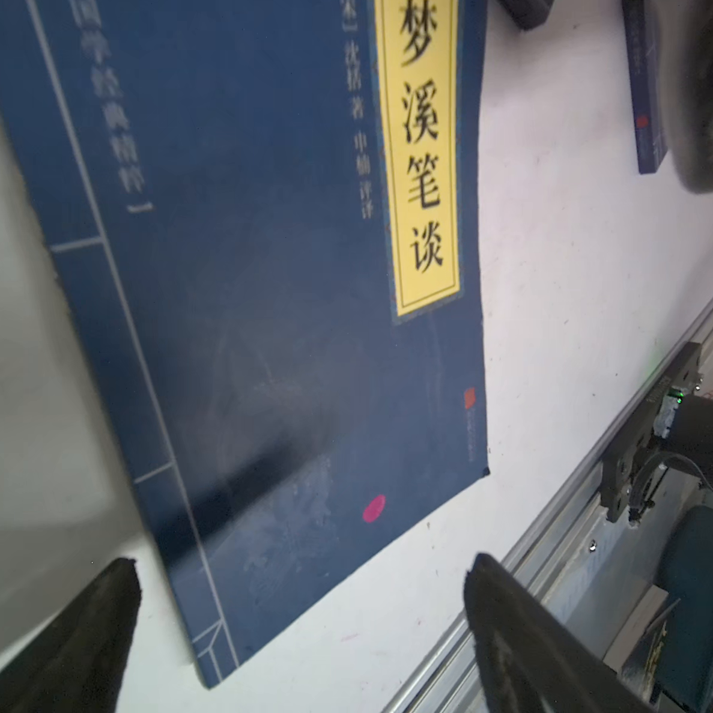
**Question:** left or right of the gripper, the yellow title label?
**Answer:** Right.

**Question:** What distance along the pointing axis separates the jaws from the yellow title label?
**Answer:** 83 millimeters.

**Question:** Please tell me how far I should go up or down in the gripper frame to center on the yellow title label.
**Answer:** 115 millimeters up.

